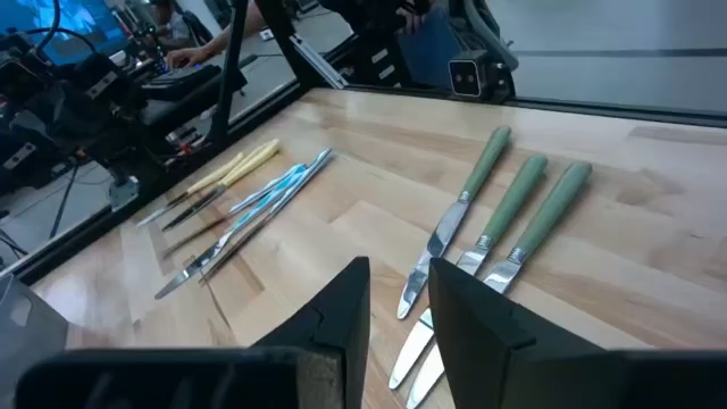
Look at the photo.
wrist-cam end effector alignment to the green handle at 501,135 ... Right 5 inches and up 0 inches
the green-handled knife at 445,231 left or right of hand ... Right
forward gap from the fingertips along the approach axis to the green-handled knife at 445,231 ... 7 inches
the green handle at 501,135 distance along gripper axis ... 10 inches
